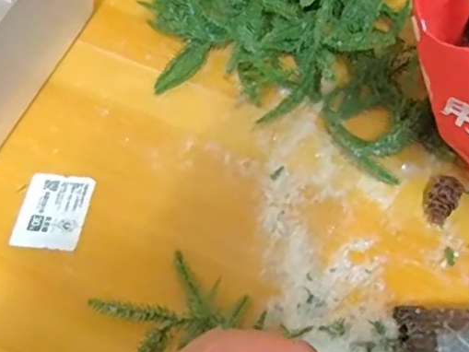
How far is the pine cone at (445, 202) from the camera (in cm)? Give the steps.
Opposite edges: (451, 175), (430, 222)
True size: about 3.6 cm
Size in pixels = sqrt((451 - 430)^2 + (222 - 175)^2) = 51 px
Focal length: about 580 px
Depth = focal length * true size / size in pixels = 580 * 3.6 / 51 = 40.9 cm
